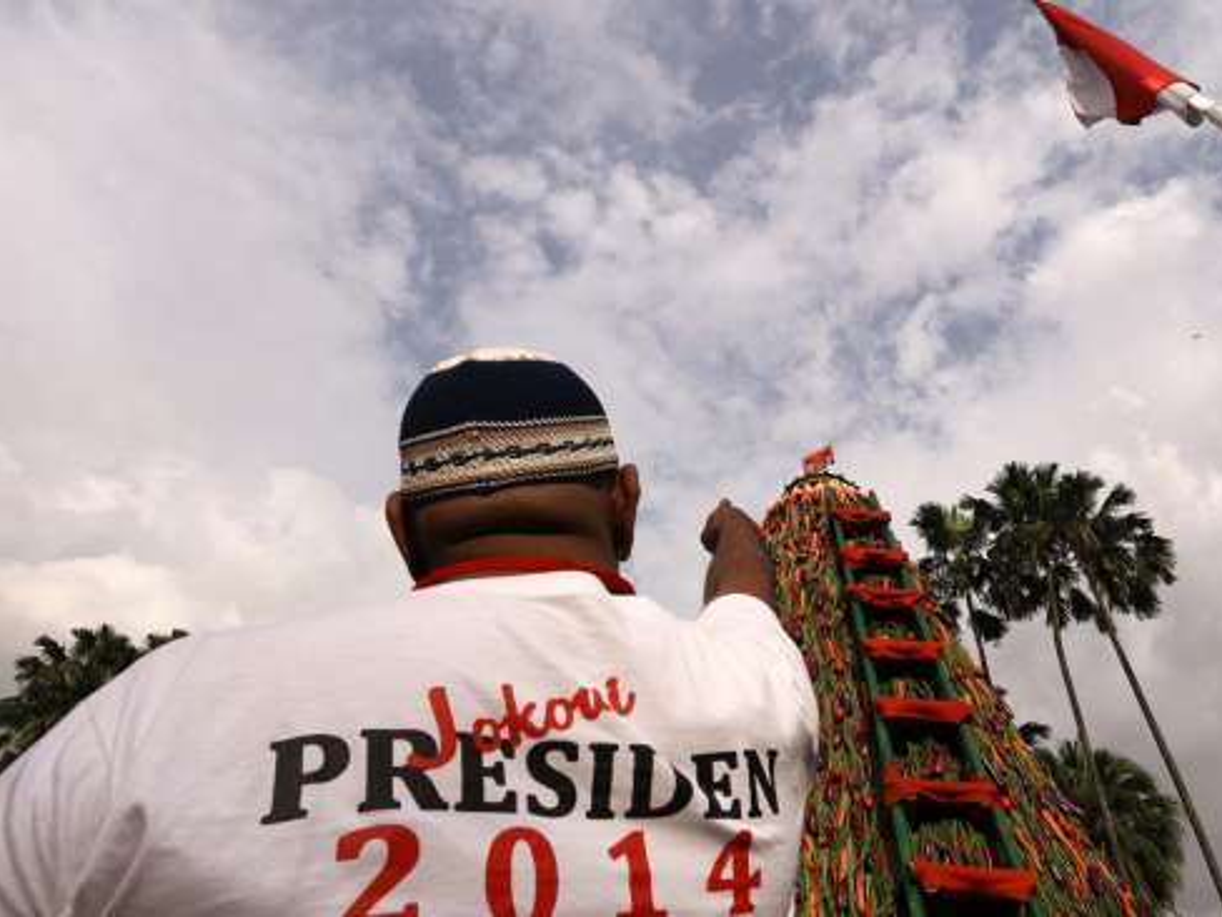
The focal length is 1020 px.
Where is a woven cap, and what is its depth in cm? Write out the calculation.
Position in the image: (502, 424)
Opposite edges: (399, 434), (604, 417)
Span in pixels = sqrt((604 - 399)^2 + (434 - 417)^2) = 206 px
Real span ≈ 17.6 cm
Depth = focal length * real span / span in pixels = 1020 * 17.6 / 206 = 87.1 cm
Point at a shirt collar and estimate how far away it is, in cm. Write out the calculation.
Position in the image: (522, 585)
Opposite edges: (421, 590), (602, 585)
Span in pixels = sqrt((602 - 421)^2 + (590 - 585)^2) = 181 px
Real span ≈ 13.7 cm
Depth = focal length * real span / span in pixels = 1020 * 13.7 / 181 = 77.2 cm
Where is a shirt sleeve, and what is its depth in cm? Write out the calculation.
Position in the image: (767, 647)
Opposite edges: (722, 597), (815, 752)
Span in pixels = sqrt((815 - 722)^2 + (752 - 597)^2) = 181 px
Real span ≈ 14.9 cm
Depth = focal length * real span / span in pixels = 1020 * 14.9 / 181 = 84.0 cm
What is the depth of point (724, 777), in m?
0.741
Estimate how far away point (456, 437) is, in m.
0.852
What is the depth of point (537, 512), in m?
0.849
